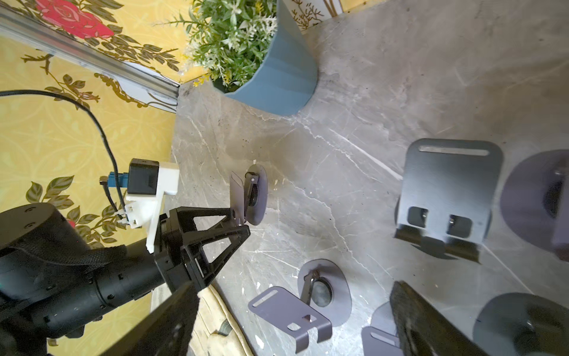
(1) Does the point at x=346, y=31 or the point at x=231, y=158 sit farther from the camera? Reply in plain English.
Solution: the point at x=231, y=158
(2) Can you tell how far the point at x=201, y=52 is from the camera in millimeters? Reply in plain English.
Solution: I'd say 242 mm.
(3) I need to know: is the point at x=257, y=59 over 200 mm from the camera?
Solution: yep
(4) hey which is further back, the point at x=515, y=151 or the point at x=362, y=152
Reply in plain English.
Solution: The point at x=362, y=152 is more distant.
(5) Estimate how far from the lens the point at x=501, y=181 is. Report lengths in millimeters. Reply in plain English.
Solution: I'd estimate 196 mm.
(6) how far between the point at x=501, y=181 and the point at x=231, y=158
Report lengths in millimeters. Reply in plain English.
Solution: About 418 mm apart.
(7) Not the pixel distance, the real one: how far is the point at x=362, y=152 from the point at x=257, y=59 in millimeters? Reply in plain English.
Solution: About 181 mm, straight-line.
